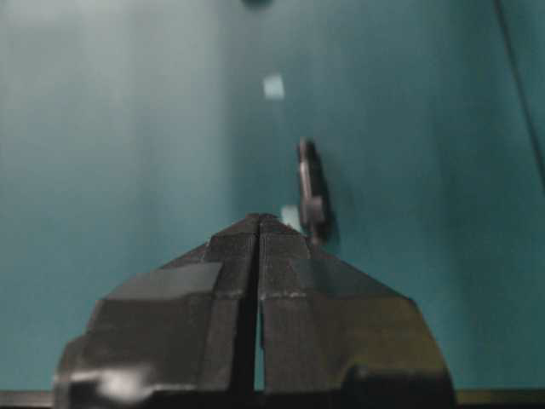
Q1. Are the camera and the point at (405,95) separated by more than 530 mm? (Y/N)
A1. N

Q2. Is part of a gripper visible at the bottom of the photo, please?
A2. Yes, it is.

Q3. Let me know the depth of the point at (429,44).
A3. approx. 340 mm

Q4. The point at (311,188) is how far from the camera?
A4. approx. 321 mm

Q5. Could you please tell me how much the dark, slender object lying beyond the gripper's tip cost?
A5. I can't tell its price from the photo.

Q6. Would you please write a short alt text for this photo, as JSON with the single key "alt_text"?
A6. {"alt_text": "Blurry wrist-camera view of a dark gripper above a teal surface, with a slender dark object and small pale squares beyond its tip."}

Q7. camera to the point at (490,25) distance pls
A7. approx. 340 mm

